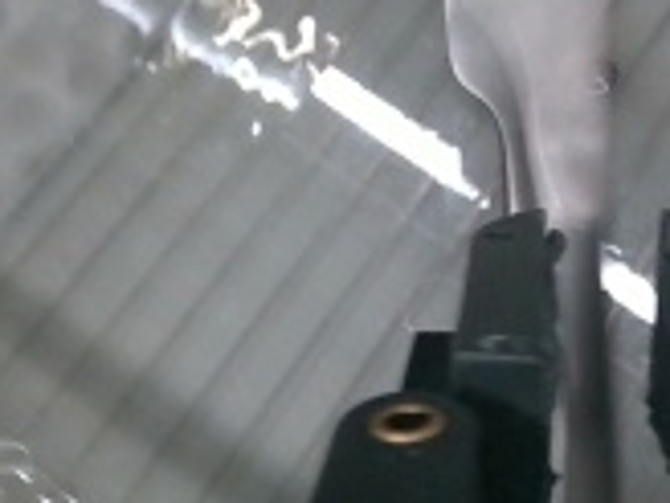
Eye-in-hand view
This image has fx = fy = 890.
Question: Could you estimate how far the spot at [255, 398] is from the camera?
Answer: The camera is 157 mm from the spot at [255, 398].

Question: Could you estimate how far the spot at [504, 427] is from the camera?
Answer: The camera is 73 mm from the spot at [504, 427].

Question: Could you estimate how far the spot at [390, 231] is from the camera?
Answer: The camera is 161 mm from the spot at [390, 231].

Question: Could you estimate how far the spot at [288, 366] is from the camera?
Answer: The camera is 158 mm from the spot at [288, 366].

